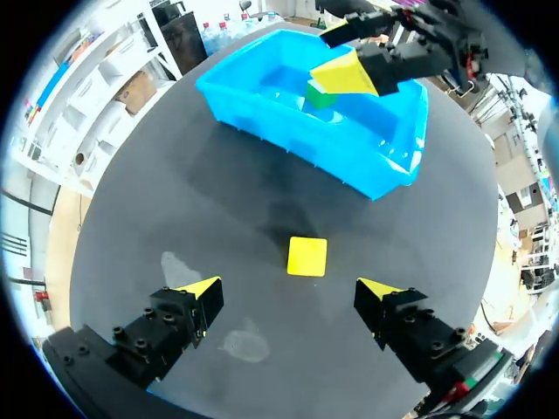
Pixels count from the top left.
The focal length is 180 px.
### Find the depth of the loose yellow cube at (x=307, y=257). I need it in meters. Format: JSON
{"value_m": 0.144}

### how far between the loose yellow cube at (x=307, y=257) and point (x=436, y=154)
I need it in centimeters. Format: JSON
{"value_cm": 26.0}

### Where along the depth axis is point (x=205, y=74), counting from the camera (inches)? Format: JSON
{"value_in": 5.6}

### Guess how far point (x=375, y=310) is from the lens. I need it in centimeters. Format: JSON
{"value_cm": 7.6}

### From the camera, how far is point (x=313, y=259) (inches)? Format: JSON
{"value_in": 5.7}

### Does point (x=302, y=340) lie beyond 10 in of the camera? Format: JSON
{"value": false}

